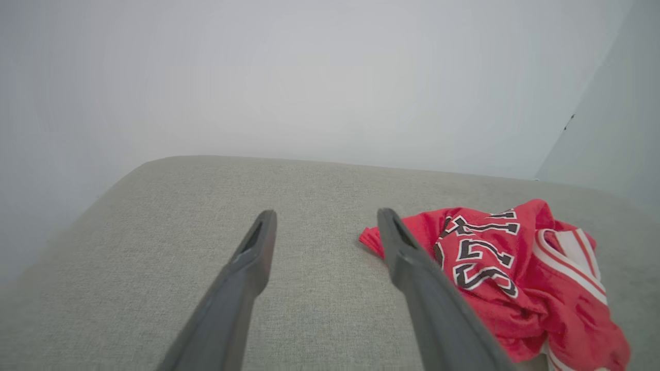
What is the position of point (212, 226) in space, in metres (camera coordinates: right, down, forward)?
(-0.149, 0.062, 0.319)

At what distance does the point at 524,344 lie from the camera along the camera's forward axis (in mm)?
209

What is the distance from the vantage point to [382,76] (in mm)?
565

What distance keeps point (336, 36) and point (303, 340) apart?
51.7cm

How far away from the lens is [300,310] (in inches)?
9.46

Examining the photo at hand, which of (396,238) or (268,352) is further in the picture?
(268,352)

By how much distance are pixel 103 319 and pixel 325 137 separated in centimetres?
50.8

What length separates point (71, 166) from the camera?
594 millimetres

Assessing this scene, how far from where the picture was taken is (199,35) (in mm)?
476

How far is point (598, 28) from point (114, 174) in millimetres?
1229

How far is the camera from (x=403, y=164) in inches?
27.69

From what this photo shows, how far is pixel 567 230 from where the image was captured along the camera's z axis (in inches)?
10.38

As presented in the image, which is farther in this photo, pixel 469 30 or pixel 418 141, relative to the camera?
pixel 418 141

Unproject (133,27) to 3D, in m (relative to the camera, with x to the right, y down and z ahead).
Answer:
(-0.368, -0.282, 0.455)

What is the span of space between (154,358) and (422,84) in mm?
644

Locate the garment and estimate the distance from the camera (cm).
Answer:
[505, 263], 23.5 cm

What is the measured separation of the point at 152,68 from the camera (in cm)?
49.8
